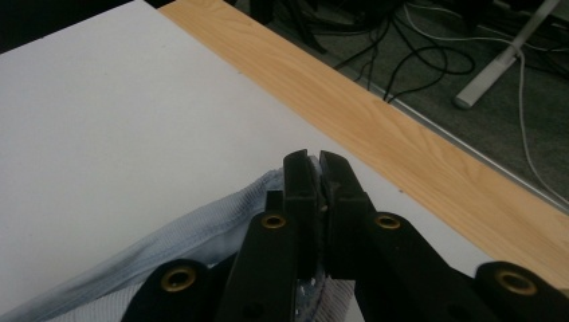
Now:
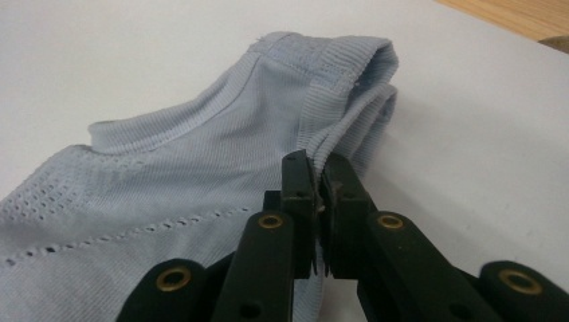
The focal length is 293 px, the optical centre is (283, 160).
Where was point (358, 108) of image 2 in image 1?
out of view
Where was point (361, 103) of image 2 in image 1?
out of view
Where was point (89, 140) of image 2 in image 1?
out of view
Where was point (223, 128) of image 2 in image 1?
out of view
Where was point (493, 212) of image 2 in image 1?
out of view
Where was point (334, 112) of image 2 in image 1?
out of view
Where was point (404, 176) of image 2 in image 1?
out of view
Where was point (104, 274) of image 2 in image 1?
out of view
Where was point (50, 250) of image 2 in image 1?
out of view
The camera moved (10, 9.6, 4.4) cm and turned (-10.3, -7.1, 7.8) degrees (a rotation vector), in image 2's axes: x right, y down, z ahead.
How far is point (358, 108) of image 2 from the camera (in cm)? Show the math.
Same point in image 1: out of view, so can't triangulate
Depth: about 10.3 cm
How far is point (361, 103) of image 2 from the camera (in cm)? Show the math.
Same point in image 1: out of view, so can't triangulate
Depth: about 10.4 cm
